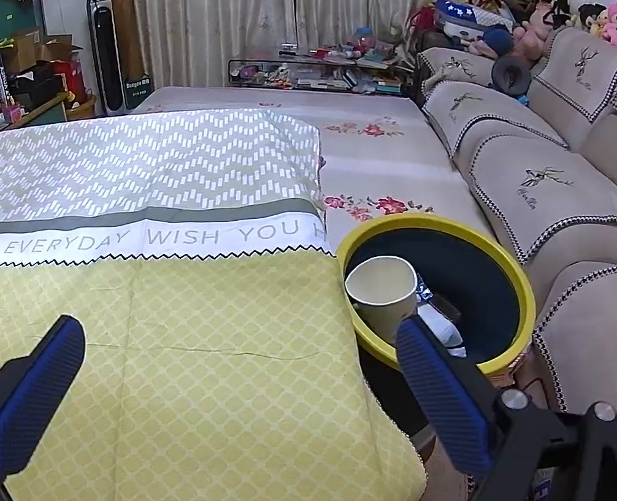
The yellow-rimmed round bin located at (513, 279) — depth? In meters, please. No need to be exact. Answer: 0.39
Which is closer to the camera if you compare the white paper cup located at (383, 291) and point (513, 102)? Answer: white paper cup located at (383, 291)
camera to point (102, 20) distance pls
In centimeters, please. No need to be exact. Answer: 181
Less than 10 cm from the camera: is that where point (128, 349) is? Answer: no
